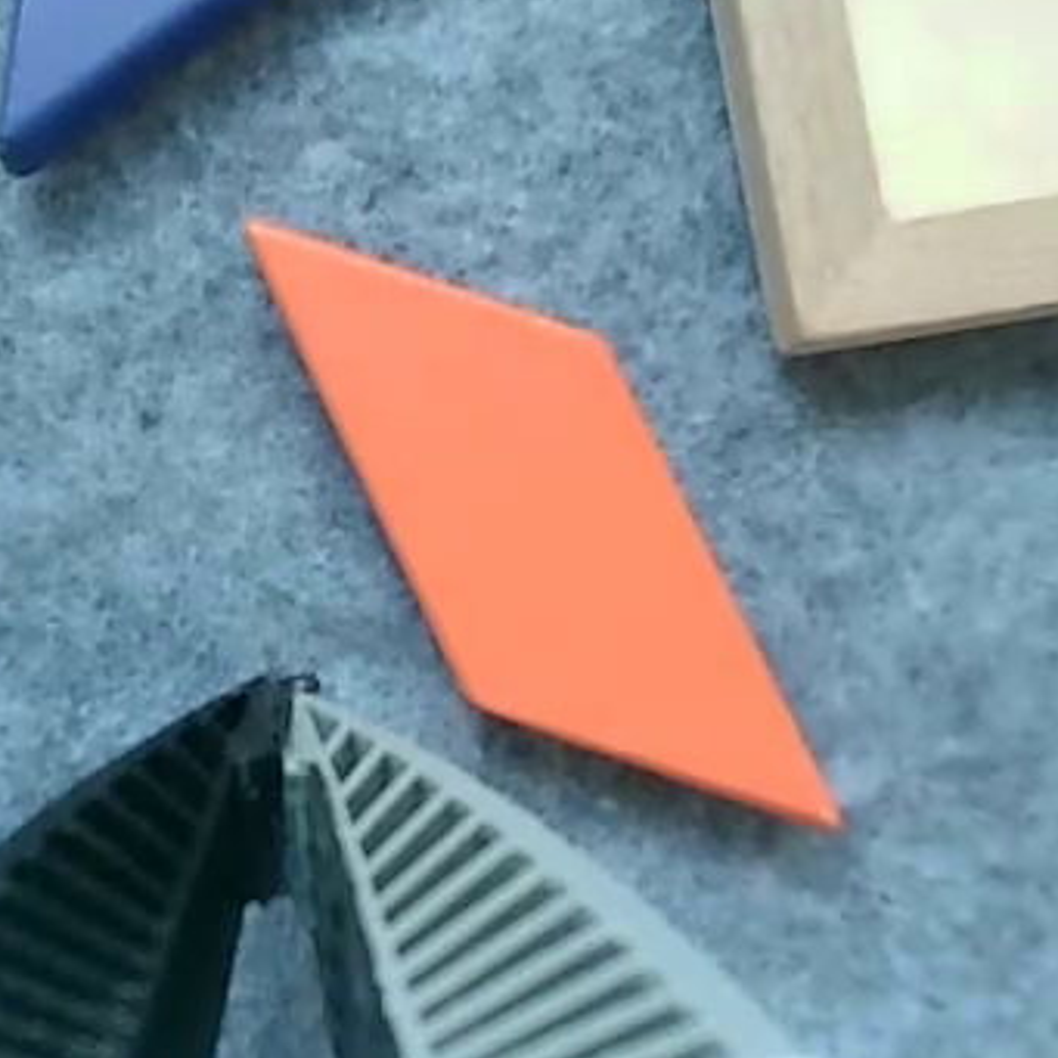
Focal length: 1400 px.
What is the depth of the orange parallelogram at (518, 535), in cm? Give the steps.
Physical span ≈ 2.5 cm
Edge pixels: (413, 588), (665, 462)
Span in the image = √((665 − 413)² + (588 − 462)²) = 282 px
Distance = focal length × physical span ÷ span in the image = 1400 × 2.5 ÷ 282 = 12.4 cm
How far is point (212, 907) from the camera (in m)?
0.10
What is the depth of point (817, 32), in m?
0.12
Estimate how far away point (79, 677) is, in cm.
13.3
